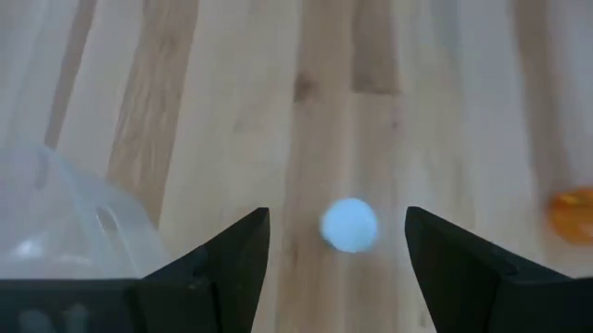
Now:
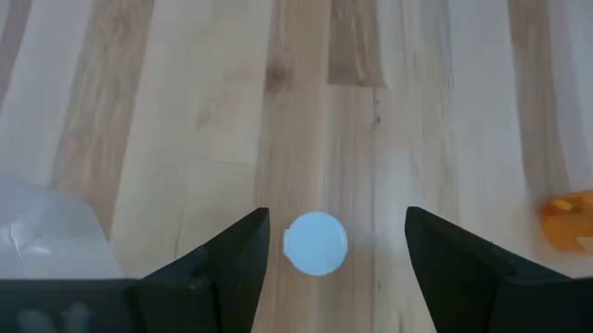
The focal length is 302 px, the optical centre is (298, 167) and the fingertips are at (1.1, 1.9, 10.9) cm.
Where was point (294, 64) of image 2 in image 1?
[319, 76]
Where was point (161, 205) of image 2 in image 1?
[203, 203]
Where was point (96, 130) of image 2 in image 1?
[146, 135]
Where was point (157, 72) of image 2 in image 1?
[199, 83]
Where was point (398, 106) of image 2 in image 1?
[413, 112]
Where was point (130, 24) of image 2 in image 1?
[175, 39]
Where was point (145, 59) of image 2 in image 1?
[188, 71]
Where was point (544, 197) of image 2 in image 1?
[552, 193]
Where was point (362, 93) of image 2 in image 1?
[381, 100]
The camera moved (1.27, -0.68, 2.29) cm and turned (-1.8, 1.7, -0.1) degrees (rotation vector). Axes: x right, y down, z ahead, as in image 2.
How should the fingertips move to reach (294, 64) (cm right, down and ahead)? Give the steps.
Match in image 1: (319, 76)
Lens distortion: small
Without the rotation = (319, 76) rotated by (1.8, -1.7, 0.1) degrees = (310, 66)
Parallax in x = 310 - 294 = 16 px
Pixels from centre = 310 - 298 = 12 px
Depth = (focal length * move right - pixels from centre * move ahead) / parallax = (302 * 1.27 - 12 * 2.29) / 16 = (383.54 - 27.48) / 16 = 356.06 / 16 = 22.3 cm
Right of the camera = (x - centre x) * depth / focal length = (294 - 298) * 22.3 / 302 = -0.3 cm
Down from the camera = (y - centre y) * depth / focal length = (64 - 167) * 22.3 / 302 = -7.6 cm
From the fingertips = (right, down, depth) - fingertips = (-0.3, -7.6, 22.3) - (1.1, 1.9, 10.9) = (-1.4, -9.5, 11.4) cm
Would the fingertips close on that exact spot? no
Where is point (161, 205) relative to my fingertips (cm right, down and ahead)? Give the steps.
Match in image 1: (203, 203)
Lens distortion: small
Without the rotation = (203, 203) rotated by (1.8, -1.7, 0.1) degrees = (193, 194)
Parallax in x = 193 - 161 = 32 px
Pixels from centre = 193 - 298 = -105 px
Depth = (focal length * move right - pixels from centre * move ahead) / parallax = (302 * 1.27 - (-105) * 2.29) / 32 = (383.54 - (-240.45)) / 32 = 623.99 / 32 = 19.5 cm
Right of the camera = (x - centre x) * depth / focal length = (161 - 298) * 19.5 / 302 = -8.8 cm
Down from the camera = (y - centre y) * depth / focal length = (205 - 167) * 19.5 / 302 = 2.5 cm
From the fingertips = (right, down, depth) - fingertips = (-8.8, 2.5, 19.5) - (1.1, 1.9, 10.9) = (-9.9, 0.6, 8.6) cm
Would the fingertips close on that exact spot? no
